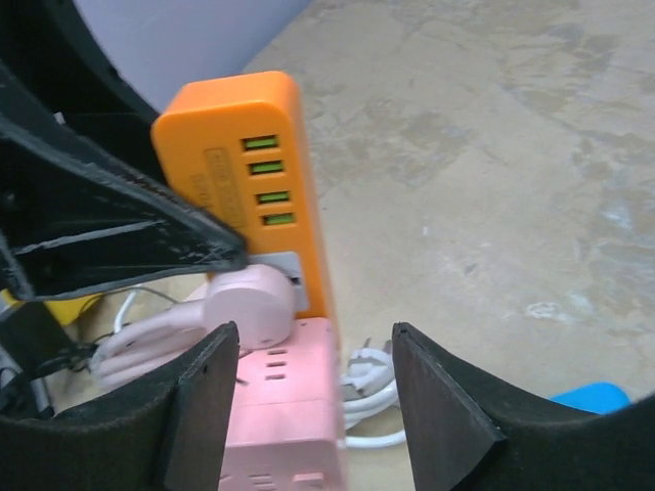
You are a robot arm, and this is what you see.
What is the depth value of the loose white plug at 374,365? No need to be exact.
The loose white plug at 374,365 sits about 0.33 meters away.
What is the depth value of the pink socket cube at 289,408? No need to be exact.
The pink socket cube at 289,408 sits about 0.16 meters away.
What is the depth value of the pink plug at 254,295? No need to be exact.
The pink plug at 254,295 sits about 0.17 meters away.
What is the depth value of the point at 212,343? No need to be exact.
The point at 212,343 sits about 0.12 meters away.
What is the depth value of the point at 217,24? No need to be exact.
The point at 217,24 sits about 0.63 meters away.
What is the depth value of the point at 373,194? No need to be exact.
The point at 373,194 sits about 0.42 meters away.
